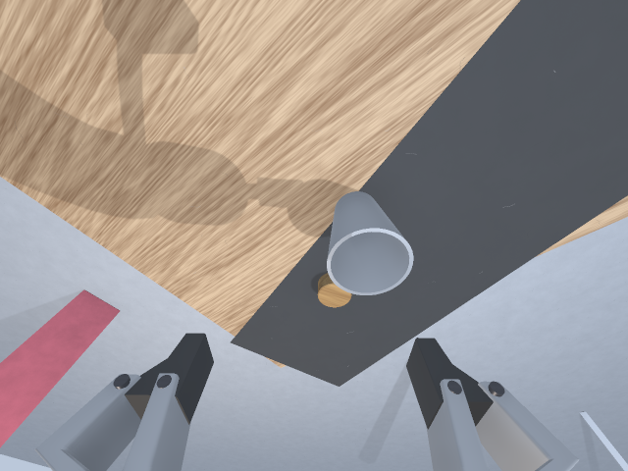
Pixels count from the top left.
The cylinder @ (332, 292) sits 30.4 cm from the camera.
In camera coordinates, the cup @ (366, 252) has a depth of 24.3 cm.
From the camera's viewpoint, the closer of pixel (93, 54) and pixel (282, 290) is pixel (93, 54).
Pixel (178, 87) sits 21.1 cm from the camera.
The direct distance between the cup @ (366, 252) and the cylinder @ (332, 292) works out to 8.6 cm.
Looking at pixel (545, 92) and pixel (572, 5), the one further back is pixel (545, 92).
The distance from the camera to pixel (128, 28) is 19.1 cm.
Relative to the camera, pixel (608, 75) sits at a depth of 19.8 cm.
